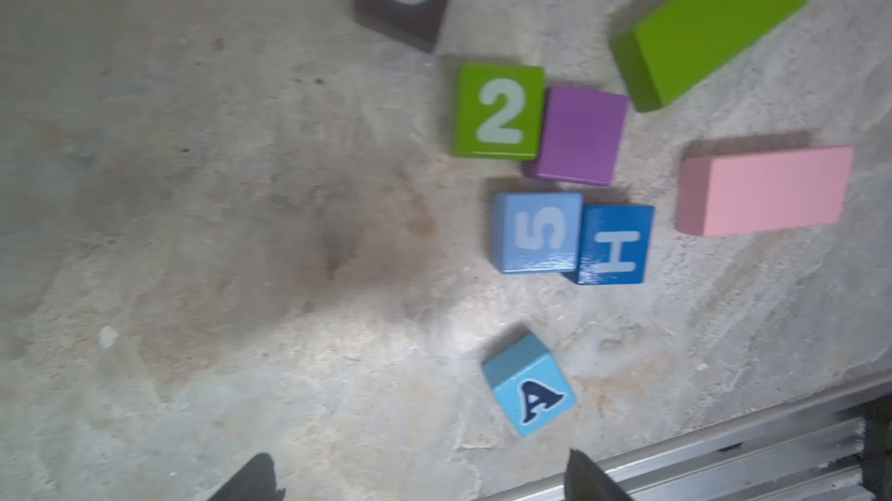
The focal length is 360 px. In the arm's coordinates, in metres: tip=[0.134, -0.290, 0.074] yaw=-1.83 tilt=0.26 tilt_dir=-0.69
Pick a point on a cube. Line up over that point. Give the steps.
Cube: at (529, 392)
Spot straight below the gripper: (406, 346)
Error right in the picture ≈ 0.049 m
Error up in the picture ≈ -0.013 m
Picture right, in the arm's axes = (cos(yaw), sin(yaw)) = (cos(-1.83), sin(-1.83)) = (-0.256, -0.967)
Picture up, in the arm's axes = (-sin(yaw), cos(yaw)) = (0.967, -0.256)
Move = error right * picture right + error up * picture up = 0.049 * (-0.256, -0.967) + (-0.013) * (0.967, -0.256) = (-0.025, -0.044) m
Goal = tip + move = (0.134, -0.290) + (-0.025, -0.044) = (0.109, -0.334) m
Distance to move = sqrt((-0.025)^2 + (-0.044)^2) = 0.051 m
Lined up to begin with (within 0.02 m)? 0.051 >= 0.02, so no
